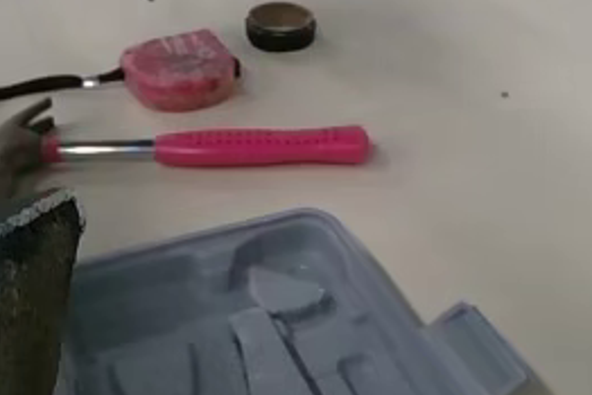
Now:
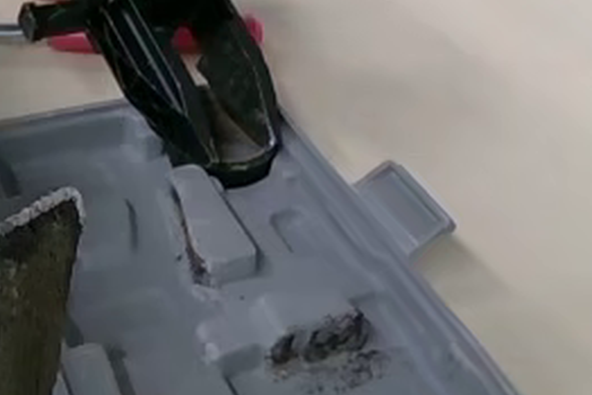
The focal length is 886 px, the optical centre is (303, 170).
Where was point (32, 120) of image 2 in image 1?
[120, 255]
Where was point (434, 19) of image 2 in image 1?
[548, 122]
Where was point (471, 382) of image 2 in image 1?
out of view
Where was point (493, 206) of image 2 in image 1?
out of view
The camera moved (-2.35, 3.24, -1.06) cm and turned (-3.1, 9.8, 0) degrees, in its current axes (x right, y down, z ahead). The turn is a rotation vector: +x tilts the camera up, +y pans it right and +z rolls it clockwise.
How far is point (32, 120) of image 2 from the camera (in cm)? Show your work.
In image 1: (120, 255)
Lens distortion: small
Corrected for the turn = (120, 255) rotated by (3.1, -9.8, 0) degrees = (-44, 210)
Disparity in y = 210 − 120 = 90 px
Pixels from centre = 210 − 170 = 40 px
Depth = (focal length × move down − pixels from centre × move ahead) / disparity = (886 × 3.24 − 40 × (-1.06)) / 90 = (2870.64 − (-42.4)) / 90 = 2913.04 / 90 = 32.4 cm
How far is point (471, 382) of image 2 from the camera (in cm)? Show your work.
In image 1: out of view, so can't triangulate
Depth by eye ≈ 25.8 cm
